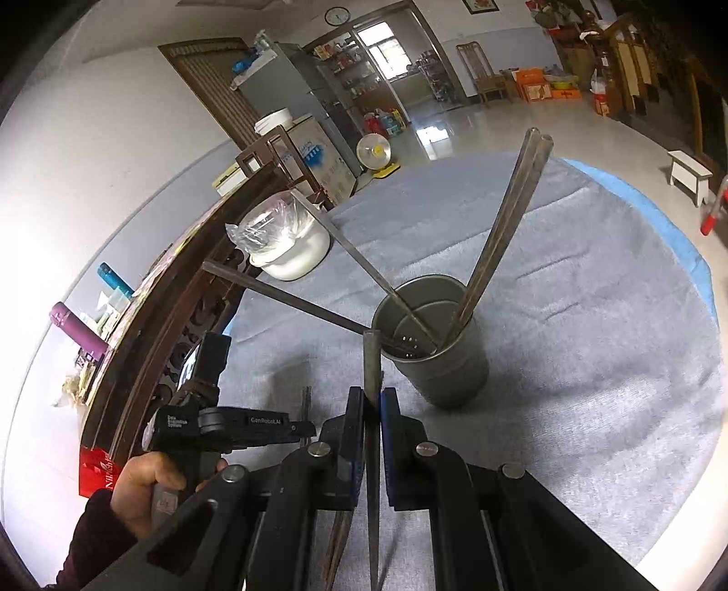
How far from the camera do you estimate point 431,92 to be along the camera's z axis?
356.1 centimetres

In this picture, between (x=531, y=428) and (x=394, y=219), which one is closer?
(x=531, y=428)

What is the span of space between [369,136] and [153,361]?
2.42 meters

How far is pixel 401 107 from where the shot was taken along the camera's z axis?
10.762 ft

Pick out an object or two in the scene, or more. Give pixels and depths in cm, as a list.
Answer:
- single held chopstick (371, 364): 12.7 cm

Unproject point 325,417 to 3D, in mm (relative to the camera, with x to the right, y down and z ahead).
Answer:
(-49, 111, 305)

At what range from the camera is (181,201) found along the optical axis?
141.2 cm

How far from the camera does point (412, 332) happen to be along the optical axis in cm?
23.1

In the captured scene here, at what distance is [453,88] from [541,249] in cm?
458.7

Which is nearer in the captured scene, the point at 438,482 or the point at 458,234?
the point at 438,482

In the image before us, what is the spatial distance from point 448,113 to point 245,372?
435.6 cm

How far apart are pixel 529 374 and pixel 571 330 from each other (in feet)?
0.21

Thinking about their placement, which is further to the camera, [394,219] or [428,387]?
[394,219]

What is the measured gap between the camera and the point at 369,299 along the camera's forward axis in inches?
15.50

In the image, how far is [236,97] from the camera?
187.5cm

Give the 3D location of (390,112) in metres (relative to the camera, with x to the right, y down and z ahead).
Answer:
(0.324, -3.009, 3.223)

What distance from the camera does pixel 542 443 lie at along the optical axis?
0.584 feet

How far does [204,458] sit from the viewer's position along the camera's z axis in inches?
7.21
